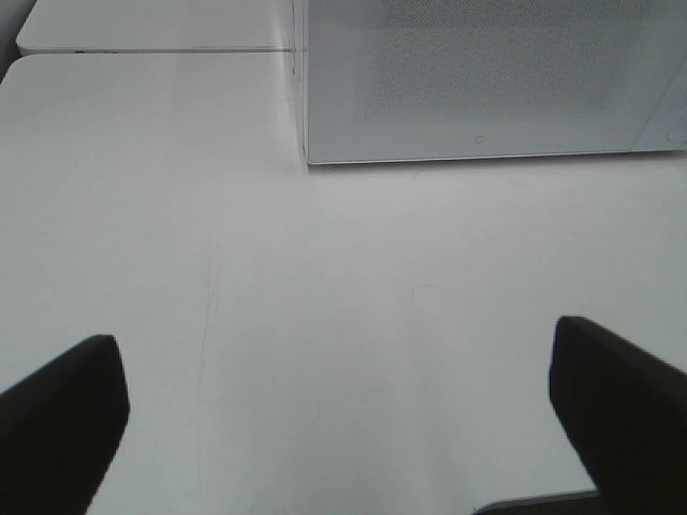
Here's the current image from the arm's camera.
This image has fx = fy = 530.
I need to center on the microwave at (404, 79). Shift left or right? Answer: Right.
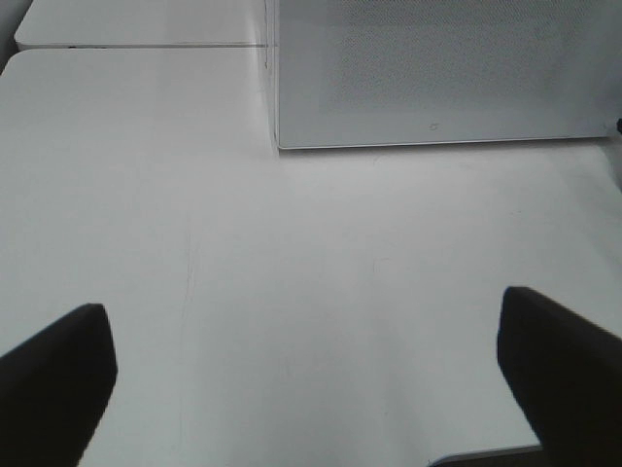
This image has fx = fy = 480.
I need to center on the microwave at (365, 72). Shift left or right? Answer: Right.
